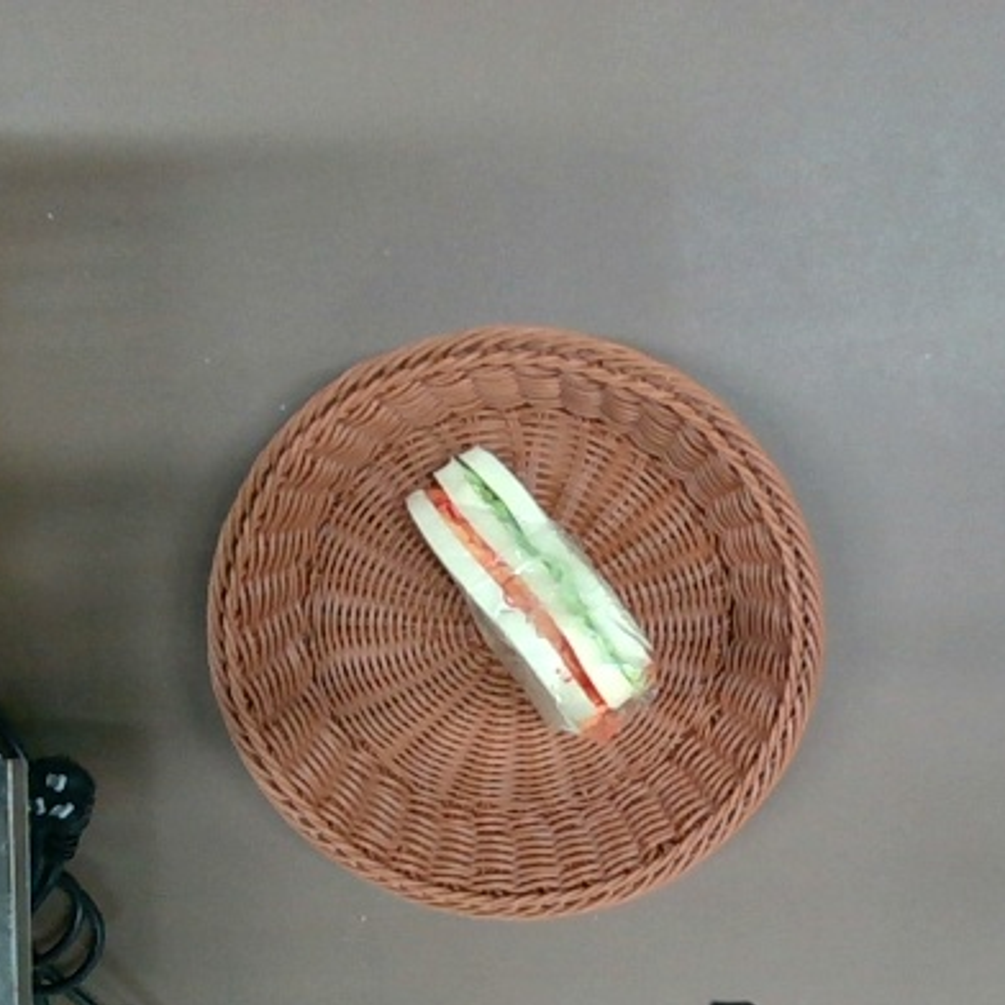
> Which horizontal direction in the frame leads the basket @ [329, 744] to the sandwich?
Right
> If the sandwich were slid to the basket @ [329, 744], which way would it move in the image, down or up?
Down
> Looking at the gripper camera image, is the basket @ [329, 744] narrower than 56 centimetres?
Yes
